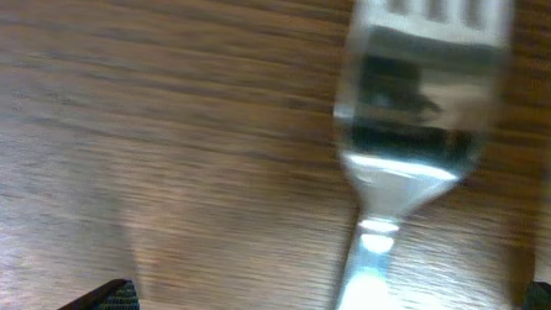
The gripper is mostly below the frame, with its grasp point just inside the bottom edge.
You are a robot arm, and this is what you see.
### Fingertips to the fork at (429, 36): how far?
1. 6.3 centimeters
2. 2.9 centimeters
1.

